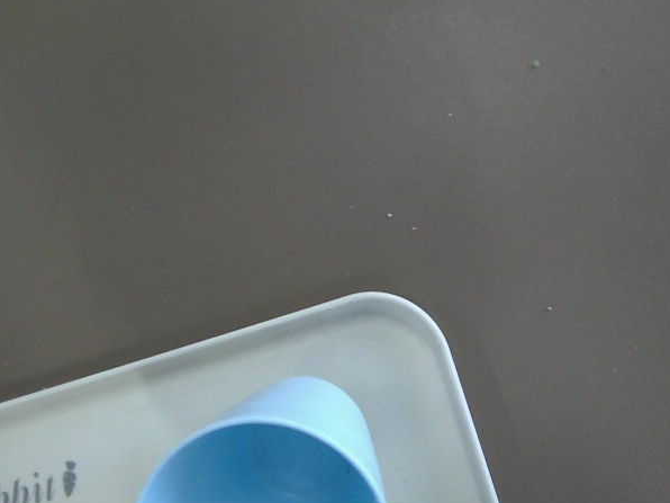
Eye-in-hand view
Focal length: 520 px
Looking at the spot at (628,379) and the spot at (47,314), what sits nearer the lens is the spot at (628,379).
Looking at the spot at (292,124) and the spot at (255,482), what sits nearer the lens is the spot at (255,482).
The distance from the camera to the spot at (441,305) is 23.8 cm.
